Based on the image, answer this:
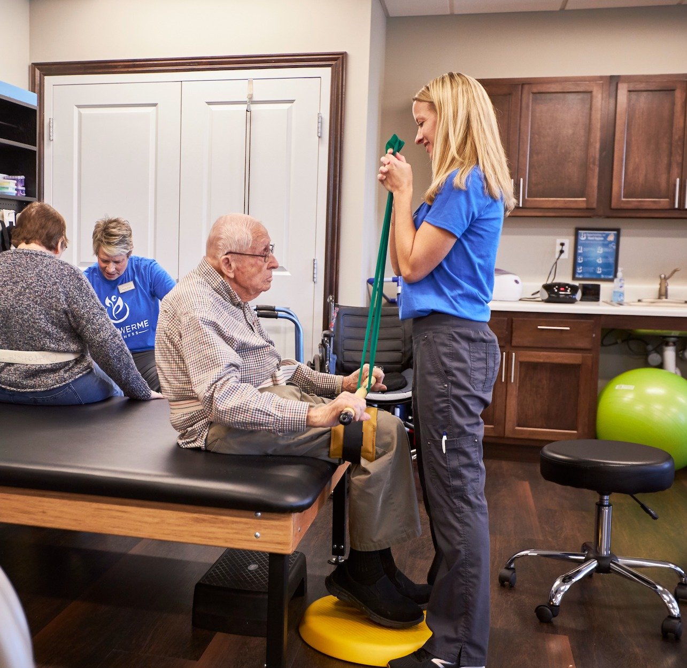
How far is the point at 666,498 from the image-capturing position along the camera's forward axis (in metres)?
3.23

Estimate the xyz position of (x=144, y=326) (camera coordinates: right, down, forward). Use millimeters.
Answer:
(-918, -33, 3203)

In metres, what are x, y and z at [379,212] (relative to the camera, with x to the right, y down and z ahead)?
(0.23, -0.77, 4.43)

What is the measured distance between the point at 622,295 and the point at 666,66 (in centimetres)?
136

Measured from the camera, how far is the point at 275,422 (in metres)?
1.62

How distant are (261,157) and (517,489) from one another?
2241 mm

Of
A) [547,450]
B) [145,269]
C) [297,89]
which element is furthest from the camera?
[297,89]

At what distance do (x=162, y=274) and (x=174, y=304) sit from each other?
1.56m

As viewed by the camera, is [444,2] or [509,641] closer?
[509,641]

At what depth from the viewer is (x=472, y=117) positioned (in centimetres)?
160

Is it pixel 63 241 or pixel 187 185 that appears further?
pixel 187 185

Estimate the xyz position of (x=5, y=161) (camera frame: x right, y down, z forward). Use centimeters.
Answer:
(-191, -98, 394)

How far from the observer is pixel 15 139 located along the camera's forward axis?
3908 millimetres

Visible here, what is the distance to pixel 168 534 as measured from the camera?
1621 millimetres

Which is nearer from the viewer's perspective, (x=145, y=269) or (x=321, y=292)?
(x=145, y=269)

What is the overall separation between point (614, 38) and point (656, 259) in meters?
1.33

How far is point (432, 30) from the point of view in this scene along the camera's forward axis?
14.1ft

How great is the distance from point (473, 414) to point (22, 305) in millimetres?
1469

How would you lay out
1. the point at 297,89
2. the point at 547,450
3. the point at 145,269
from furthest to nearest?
the point at 297,89 > the point at 145,269 > the point at 547,450

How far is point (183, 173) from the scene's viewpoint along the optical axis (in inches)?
158

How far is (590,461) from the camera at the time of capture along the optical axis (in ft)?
6.90

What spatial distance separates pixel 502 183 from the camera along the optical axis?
1.63 meters

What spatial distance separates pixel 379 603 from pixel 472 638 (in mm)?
322
